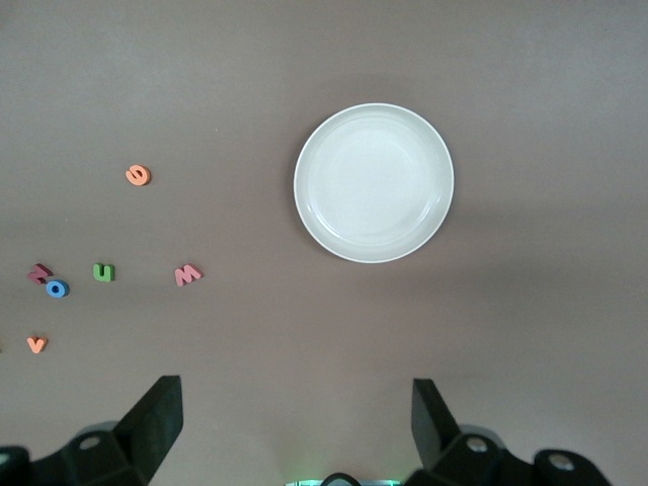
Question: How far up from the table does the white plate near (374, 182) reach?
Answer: Roughly 20 millimetres.

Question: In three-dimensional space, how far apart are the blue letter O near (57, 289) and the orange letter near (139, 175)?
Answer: Roughly 211 millimetres.

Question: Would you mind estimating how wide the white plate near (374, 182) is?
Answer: Roughly 197 millimetres.

